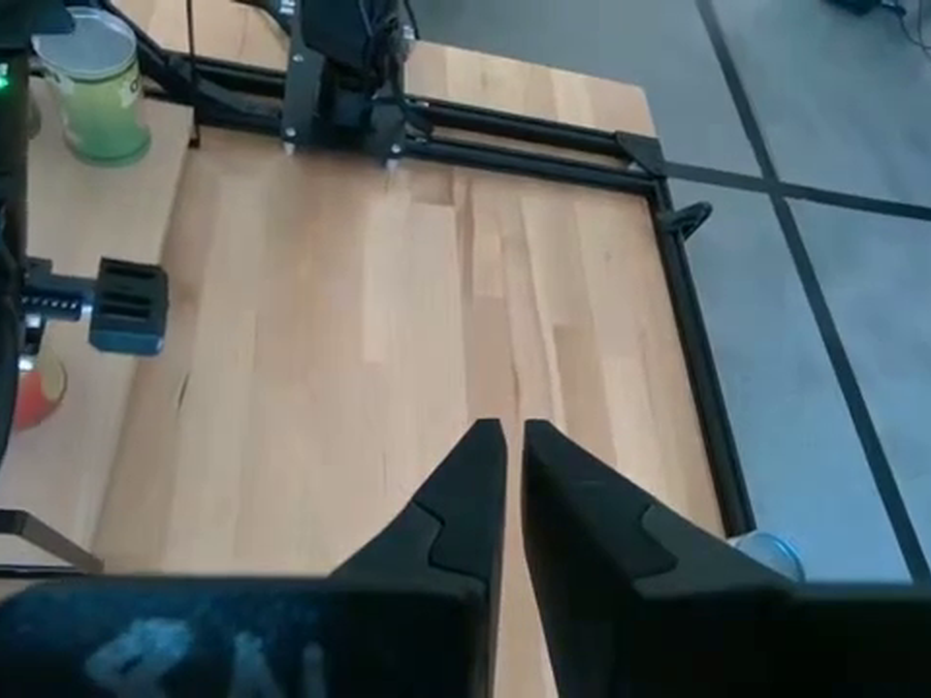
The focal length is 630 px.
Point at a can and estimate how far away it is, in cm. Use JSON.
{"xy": [88, 57], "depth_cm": 44.8}
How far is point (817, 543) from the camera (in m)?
1.620
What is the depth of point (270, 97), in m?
0.654
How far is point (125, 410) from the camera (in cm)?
44.5
